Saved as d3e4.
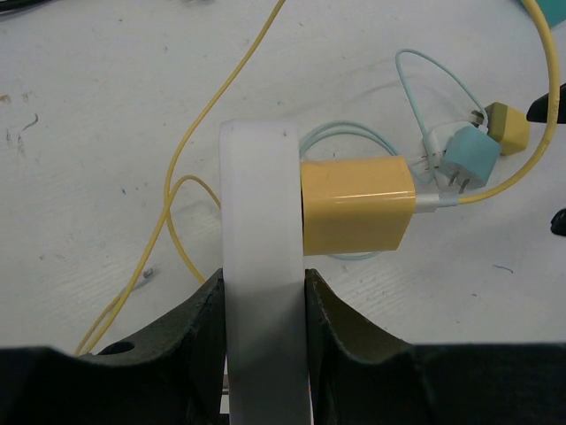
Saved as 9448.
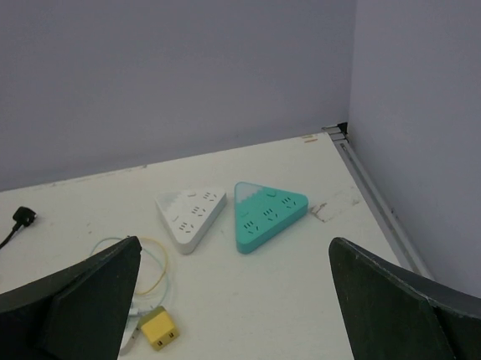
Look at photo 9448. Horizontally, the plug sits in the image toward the left.
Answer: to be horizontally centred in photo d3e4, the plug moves left.
